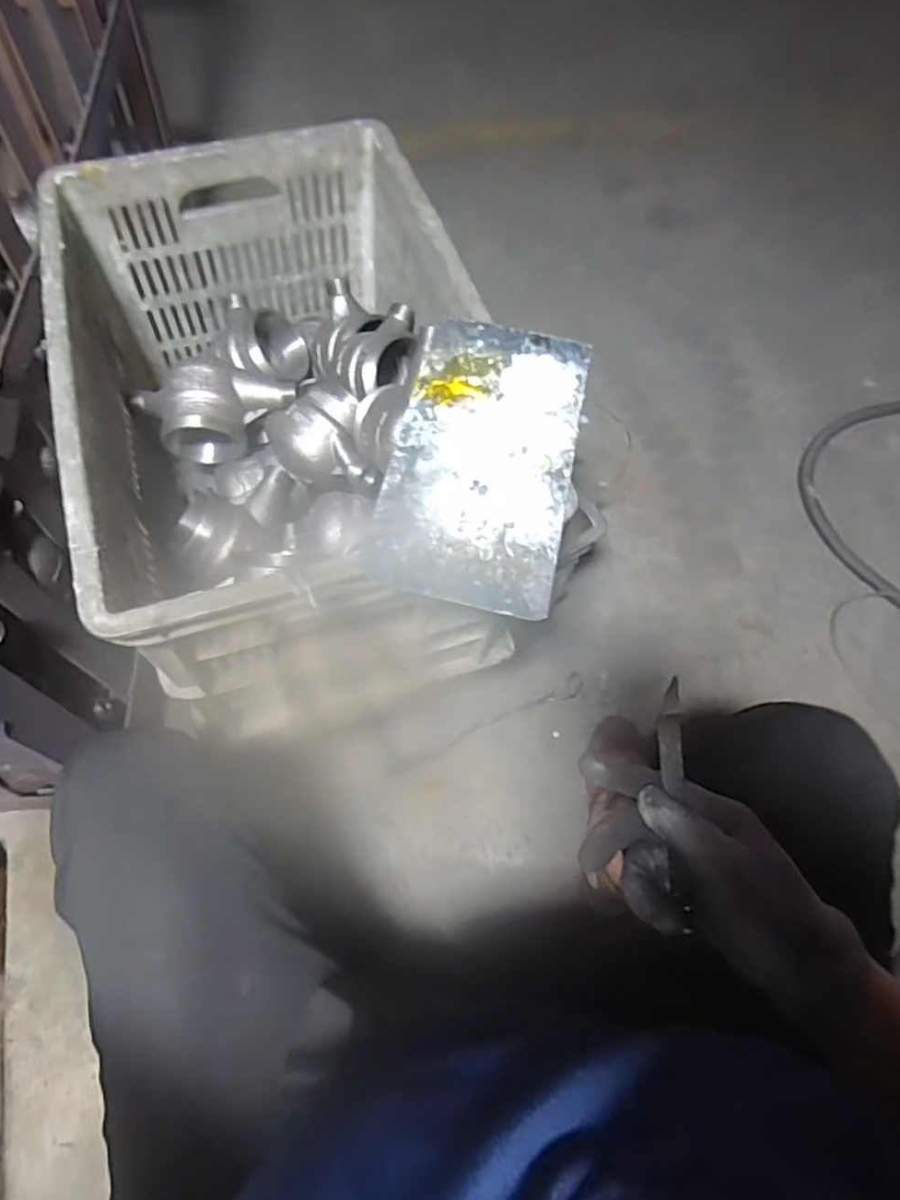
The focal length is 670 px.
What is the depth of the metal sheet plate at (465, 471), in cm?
46.0
